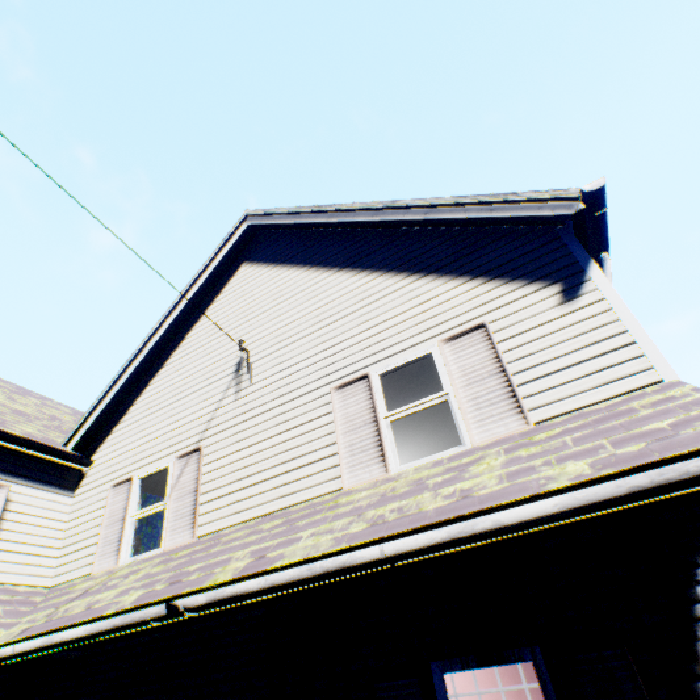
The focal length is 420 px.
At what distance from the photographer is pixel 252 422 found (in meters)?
6.83

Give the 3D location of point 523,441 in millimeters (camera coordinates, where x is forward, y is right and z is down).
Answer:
(4275, 1762, 938)

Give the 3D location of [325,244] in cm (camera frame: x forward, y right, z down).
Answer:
(831, -49, -204)

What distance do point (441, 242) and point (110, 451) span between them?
763cm

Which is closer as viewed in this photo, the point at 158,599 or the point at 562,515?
the point at 562,515

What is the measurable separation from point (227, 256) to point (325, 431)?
5.27 metres

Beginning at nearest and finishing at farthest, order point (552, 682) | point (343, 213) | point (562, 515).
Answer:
point (562, 515), point (552, 682), point (343, 213)

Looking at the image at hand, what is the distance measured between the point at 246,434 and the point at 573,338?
4.89 m

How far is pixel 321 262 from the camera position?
810 cm

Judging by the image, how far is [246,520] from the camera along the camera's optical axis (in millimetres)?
5881

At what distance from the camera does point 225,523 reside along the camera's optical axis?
19.8 ft

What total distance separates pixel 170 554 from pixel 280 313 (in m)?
4.39

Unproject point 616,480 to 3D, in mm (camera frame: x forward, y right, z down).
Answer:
(2753, 1744, 853)

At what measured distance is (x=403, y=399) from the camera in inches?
319

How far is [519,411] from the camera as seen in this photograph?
4748mm

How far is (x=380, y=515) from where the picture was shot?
13.1 ft

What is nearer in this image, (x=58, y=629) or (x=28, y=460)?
(x=58, y=629)

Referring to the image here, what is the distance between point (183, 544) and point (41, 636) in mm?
1896

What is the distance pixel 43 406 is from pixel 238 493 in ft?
30.7

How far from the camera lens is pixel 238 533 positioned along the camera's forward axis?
548 cm

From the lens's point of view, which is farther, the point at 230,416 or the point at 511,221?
the point at 230,416

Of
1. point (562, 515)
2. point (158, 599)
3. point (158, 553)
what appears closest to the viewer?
point (562, 515)

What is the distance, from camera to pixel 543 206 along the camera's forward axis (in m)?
5.56
